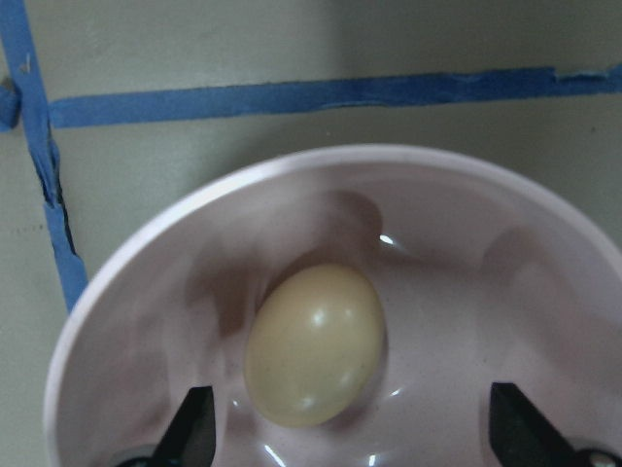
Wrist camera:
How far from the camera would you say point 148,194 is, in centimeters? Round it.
16
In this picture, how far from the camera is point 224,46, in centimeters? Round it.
15
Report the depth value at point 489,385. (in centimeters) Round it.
16
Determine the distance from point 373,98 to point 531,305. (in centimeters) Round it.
8
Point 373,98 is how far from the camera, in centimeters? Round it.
15
